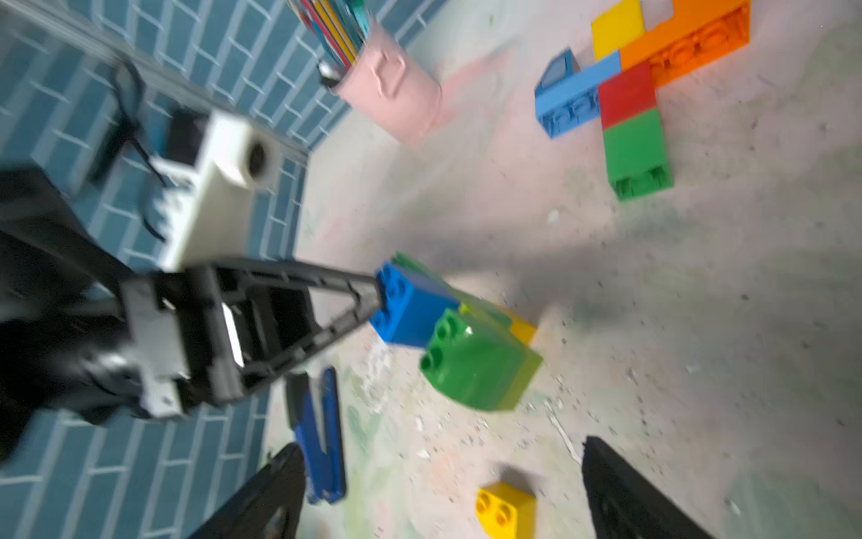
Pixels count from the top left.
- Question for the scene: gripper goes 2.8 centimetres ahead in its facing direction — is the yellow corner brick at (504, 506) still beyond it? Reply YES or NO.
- YES.
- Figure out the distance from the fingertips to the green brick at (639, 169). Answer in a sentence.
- The green brick at (639, 169) lies roughly 19.6 centimetres from the fingertips.
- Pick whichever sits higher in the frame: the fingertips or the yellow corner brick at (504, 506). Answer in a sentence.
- In the frame, the fingertips appear higher than the yellow corner brick at (504, 506).
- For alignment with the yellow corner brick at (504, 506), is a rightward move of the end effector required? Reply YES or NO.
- YES.
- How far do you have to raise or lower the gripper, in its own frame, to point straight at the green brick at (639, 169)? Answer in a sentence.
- The TCP, moving up or down in the tool frame to center on the green brick at (639, 169), needs to go 6.0 centimetres up.
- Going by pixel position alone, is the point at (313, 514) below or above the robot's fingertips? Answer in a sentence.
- The point at (313, 514) appears below the robot's fingertips in the image.
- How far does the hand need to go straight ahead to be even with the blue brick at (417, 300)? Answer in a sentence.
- The forward distance from the fingertips along the gripper's axis to the blue brick at (417, 300) is 6.9 centimetres.
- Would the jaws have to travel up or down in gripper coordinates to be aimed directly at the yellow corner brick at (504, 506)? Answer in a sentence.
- For pointing at the yellow corner brick at (504, 506), the required vertical shift in the gripper's frame is down.
